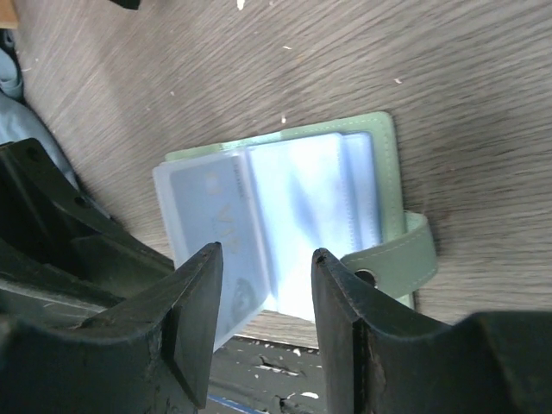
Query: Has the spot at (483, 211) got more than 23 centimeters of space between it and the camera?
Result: no
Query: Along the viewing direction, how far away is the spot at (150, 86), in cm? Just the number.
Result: 25.6
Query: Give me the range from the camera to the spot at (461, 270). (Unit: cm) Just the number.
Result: 14.5
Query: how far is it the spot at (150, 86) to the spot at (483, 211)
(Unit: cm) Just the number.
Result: 21.9
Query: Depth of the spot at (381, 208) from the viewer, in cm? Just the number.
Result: 15.9
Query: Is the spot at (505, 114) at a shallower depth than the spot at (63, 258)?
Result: yes
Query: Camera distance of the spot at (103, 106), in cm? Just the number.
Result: 30.9
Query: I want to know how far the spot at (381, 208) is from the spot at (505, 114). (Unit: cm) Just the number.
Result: 5.7
